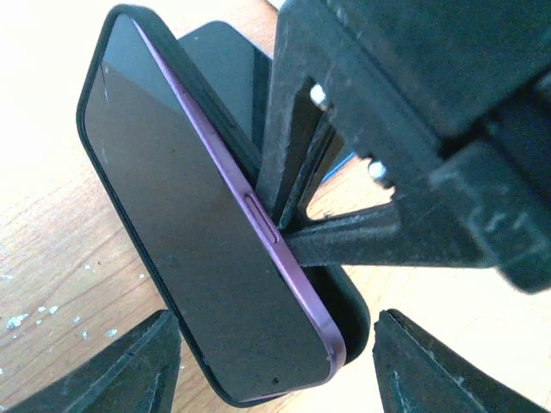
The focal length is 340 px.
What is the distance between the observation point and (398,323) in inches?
3.17

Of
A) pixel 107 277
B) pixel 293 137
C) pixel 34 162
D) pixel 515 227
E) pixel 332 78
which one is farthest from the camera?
pixel 34 162

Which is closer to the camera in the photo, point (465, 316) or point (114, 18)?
point (114, 18)

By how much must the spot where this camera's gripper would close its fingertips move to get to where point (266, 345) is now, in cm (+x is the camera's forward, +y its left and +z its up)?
(1.9, 0.3, -1.2)

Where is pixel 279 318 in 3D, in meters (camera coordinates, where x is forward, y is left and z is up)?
(0.105, -0.002, -0.035)

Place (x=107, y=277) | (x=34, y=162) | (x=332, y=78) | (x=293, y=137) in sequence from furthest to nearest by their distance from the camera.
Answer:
(x=34, y=162), (x=107, y=277), (x=293, y=137), (x=332, y=78)

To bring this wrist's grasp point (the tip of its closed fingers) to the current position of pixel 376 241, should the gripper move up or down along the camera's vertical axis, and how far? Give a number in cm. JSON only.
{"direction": "up", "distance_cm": 2.7}

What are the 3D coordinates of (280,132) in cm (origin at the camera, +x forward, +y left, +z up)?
(8.6, -0.2, 1.9)

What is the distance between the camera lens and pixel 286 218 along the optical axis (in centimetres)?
10.6

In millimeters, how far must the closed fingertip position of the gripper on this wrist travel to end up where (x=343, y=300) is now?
22

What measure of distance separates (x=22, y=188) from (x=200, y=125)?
14.4 centimetres

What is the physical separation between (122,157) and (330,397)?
0.146 m

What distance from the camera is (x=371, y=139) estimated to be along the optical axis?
0.062 metres

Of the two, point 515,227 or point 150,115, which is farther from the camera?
point 150,115

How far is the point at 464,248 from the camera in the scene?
0.183 ft

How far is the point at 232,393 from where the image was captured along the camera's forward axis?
0.141 meters

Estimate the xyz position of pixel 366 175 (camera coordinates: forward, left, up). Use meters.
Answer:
(0.211, -0.059, 0.020)

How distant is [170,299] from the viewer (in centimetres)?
15.8

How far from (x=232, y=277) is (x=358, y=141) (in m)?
0.070

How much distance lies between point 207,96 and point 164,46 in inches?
0.91

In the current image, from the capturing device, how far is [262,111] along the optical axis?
0.217 m

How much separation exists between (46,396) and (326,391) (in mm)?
132

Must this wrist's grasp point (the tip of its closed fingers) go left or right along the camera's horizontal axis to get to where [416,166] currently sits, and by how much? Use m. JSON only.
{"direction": "right", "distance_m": 0.023}

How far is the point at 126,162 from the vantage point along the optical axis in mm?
150

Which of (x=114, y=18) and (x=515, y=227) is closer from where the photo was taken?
(x=515, y=227)

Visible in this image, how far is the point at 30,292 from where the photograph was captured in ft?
0.541
